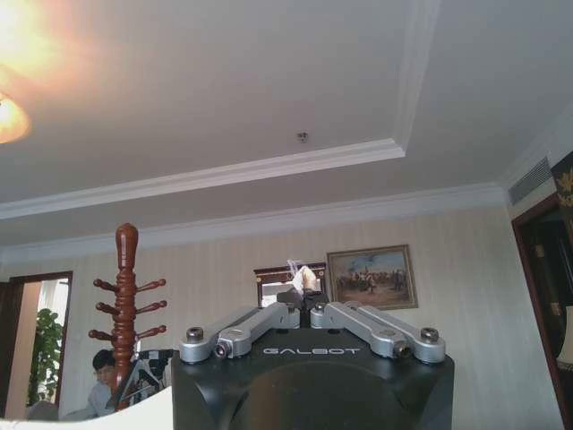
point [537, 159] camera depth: 2.644 m
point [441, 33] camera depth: 1.511 m
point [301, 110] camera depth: 2.225 m
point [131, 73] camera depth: 1.789 m
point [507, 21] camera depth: 1.479 m
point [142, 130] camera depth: 2.310 m
